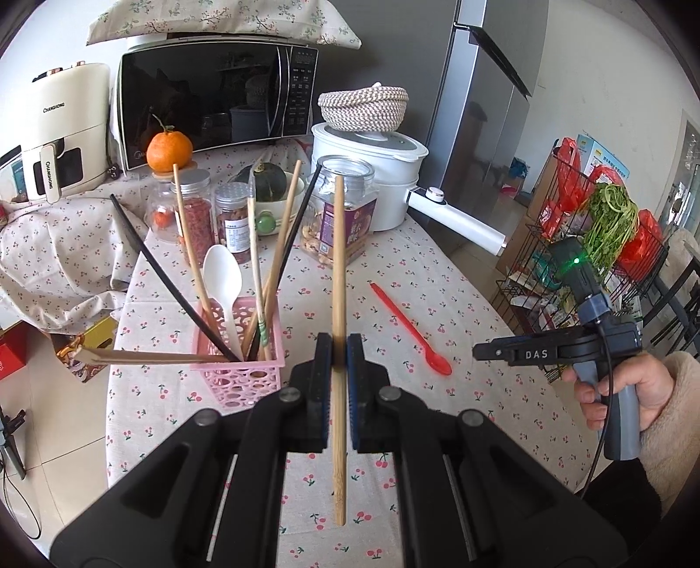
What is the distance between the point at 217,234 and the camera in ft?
1.25

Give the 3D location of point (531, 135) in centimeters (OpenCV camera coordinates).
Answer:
(185.7, -133.2, 182.1)

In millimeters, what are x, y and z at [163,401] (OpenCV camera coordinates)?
(-194, 142, 227)

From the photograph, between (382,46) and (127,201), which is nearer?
(127,201)

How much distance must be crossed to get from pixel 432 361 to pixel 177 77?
2.109 feet

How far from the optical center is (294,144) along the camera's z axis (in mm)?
680

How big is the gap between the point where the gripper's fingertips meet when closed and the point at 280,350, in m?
0.09

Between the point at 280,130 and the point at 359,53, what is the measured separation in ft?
1.17

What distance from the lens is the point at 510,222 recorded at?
1659 mm

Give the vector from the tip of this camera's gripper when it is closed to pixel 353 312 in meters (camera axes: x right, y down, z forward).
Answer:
(0.022, 0.019, 0.248)

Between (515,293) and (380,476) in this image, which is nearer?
(380,476)

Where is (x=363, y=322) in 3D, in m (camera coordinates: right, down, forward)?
(0.035, 0.066, 0.367)

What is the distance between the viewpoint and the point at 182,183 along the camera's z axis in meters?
0.30

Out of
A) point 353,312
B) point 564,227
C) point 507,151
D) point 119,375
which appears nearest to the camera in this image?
point 119,375

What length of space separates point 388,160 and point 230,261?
1.042 ft

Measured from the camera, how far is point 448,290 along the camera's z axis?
44.3 centimetres

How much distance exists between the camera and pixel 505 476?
0.04 metres

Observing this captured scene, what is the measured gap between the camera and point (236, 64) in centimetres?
39.2

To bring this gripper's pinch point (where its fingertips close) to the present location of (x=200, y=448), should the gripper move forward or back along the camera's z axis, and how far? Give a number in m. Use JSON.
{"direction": "back", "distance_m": 0.080}

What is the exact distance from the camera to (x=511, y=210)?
185.7 centimetres

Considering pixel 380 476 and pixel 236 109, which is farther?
pixel 236 109

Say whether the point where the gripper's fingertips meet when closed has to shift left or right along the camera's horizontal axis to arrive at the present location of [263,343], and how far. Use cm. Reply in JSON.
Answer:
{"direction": "left", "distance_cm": 6.4}

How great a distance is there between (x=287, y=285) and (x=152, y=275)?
22.5 cm

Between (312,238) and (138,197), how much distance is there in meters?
0.40

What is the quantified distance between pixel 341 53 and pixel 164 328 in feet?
2.80

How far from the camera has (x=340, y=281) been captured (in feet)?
0.44

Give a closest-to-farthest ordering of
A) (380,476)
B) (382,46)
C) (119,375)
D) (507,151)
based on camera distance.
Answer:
(380,476) < (119,375) < (382,46) < (507,151)
